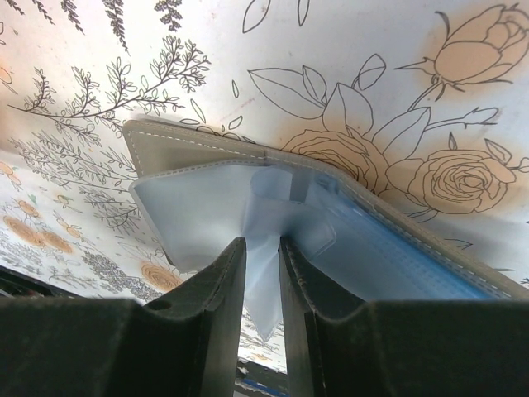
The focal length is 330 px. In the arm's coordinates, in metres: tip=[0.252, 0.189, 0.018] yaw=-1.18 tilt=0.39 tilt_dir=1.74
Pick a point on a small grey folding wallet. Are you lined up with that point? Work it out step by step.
Small grey folding wallet: at (207, 190)
Going straight down, the gripper lands at: (265, 237)
Gap right in the image ≈ -0.028 m
Gap up in the image ≈ 0.020 m
Image right, in the arm's axes = (cos(yaw), sin(yaw)) = (cos(-1.18), sin(-1.18)) = (0.381, -0.925)
Image up, in the arm's axes = (-sin(yaw), cos(yaw)) = (0.925, 0.381)
Move = gap right * image right + gap up * image up = -0.028 * (0.381, -0.925) + 0.020 * (0.925, 0.381) = (0.008, 0.034) m
New position = tip + move = (0.252, 0.189) + (0.008, 0.034) = (0.260, 0.223) m
Distance to move = sqrt(0.008^2 + 0.034^2) = 0.035 m
Lined up (within 0.02 m)? 0.035 >= 0.02, so no
